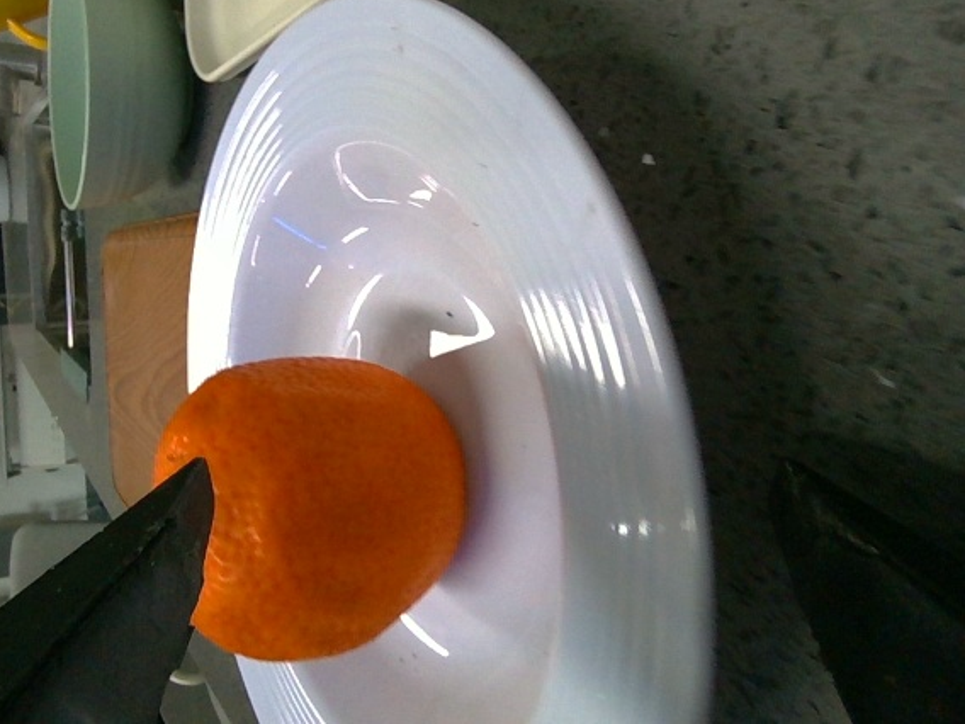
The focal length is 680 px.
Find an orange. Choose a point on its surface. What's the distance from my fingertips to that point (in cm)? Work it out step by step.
Where the fingertips would meet: pixel (475, 476), depth ≈ 10.0 cm
Orange: pixel (332, 456), depth ≈ 14.0 cm
Ahead = object depth − fingertip depth = 14.0 − 10.0 = 4.0 cm
Right of the fingertips ≈ -2.7 cm
Down from the fingertips ≈ 0.5 cm
Total distance = √(ahead² + right² + down²) = √(4.0² + (-2.7)² + 0.5²) = 4.9 cm
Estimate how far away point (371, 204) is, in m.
0.176
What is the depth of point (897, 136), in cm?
9.1
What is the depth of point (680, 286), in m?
0.122
